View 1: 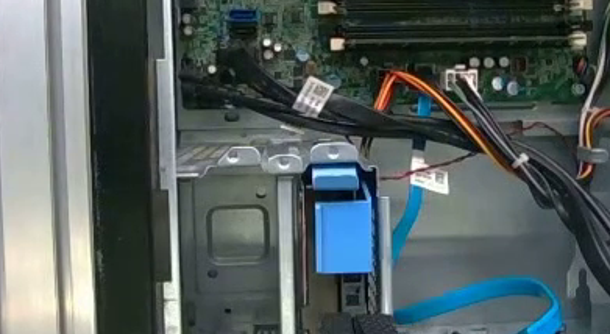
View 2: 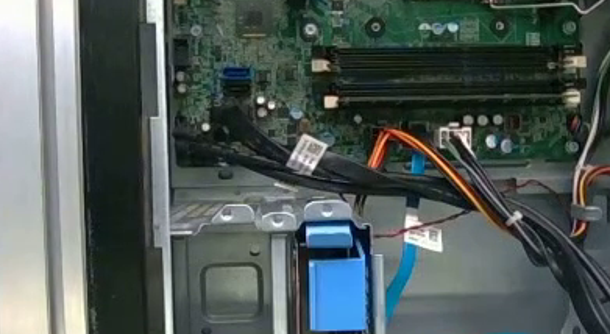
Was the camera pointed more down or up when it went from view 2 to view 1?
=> Down.
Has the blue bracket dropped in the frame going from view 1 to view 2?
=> Yes.
